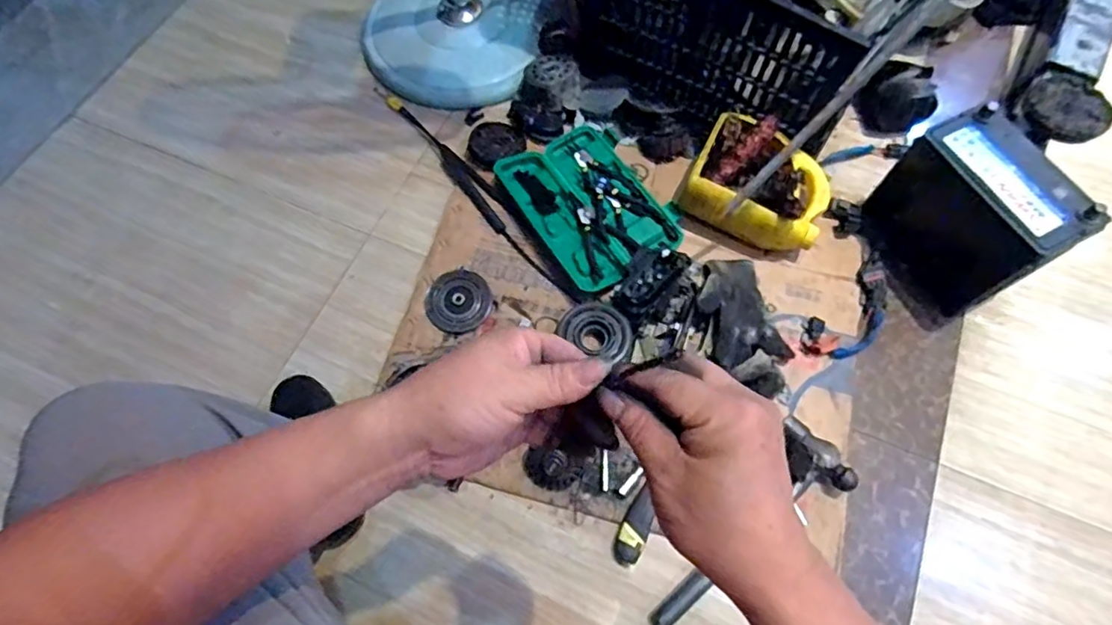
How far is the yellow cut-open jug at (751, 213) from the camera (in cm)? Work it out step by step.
Endpoints: (688, 167), (819, 236)
Real span: about 23.9 cm
Span in the image = sqrt((819 - 688)^2 + (236 - 167)^2) = 148 px
Focal length: about 570 px
Depth = focal length * real span / span in the image = 570 * 23.9 / 148 = 92.0 cm
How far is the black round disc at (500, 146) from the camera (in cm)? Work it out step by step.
Endpoints: (466, 146), (527, 146)
Real span: about 10.9 cm
Span in the image = 527 - 466 = 61 px
Depth = focal length * real span / span in the image = 570 * 10.9 / 61 = 101.9 cm
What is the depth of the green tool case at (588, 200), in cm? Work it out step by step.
Endpoints: (514, 154), (614, 286)
Real span: about 28.2 cm
Span in the image = sqrt((614 - 514)^2 + (286 - 154)^2) = 166 px
Depth = focal length * real span / span in the image = 570 * 28.2 / 166 = 96.8 cm
